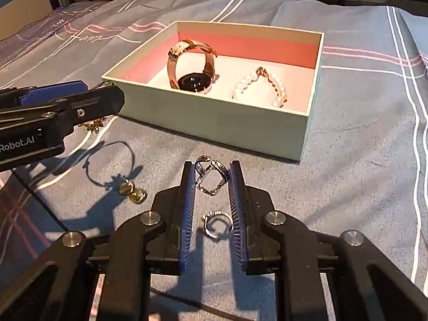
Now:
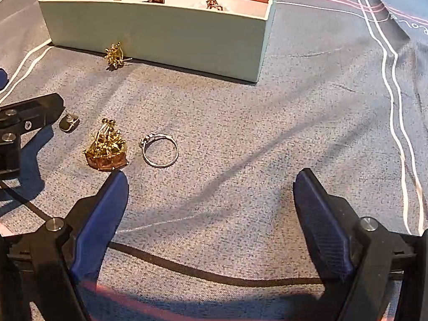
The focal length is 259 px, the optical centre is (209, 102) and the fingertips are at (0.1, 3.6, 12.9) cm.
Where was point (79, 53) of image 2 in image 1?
[142, 126]
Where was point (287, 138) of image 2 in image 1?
[321, 215]
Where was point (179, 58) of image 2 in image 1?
[232, 139]
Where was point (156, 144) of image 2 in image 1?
[215, 220]
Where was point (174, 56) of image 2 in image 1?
[227, 138]
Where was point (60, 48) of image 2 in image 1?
[124, 119]
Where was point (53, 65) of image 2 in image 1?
[120, 137]
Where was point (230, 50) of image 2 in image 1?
[277, 136]
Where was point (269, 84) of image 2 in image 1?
[311, 163]
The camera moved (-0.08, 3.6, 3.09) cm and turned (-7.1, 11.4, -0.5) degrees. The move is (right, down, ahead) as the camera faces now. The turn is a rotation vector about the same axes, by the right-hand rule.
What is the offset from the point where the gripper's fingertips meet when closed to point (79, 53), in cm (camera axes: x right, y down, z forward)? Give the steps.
In image 1: (142, 126)
Lens distortion: too large to triangulate
Depth by eye: about 20.1 cm
Right of the camera: about -11.3 cm
Down from the camera: about -4.3 cm
Offset = (right, down, depth) - fingertips = (-11.3, -4.3, 20.1) - (0.1, 3.6, 12.9) = (-11.4, -7.9, 7.2) cm
Is that point where the fingertips would close? no
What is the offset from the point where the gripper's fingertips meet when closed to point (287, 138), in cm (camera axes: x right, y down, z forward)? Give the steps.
In image 1: (321, 215)
Lens distortion: too large to triangulate
Depth by eye: about 13.6 cm
Right of the camera: about 4.3 cm
Down from the camera: about 2.0 cm
Offset = (right, down, depth) - fingertips = (4.3, 2.0, 13.6) - (0.1, 3.6, 12.9) = (4.2, -1.6, 0.7) cm
Is that point where the fingertips would close? maybe
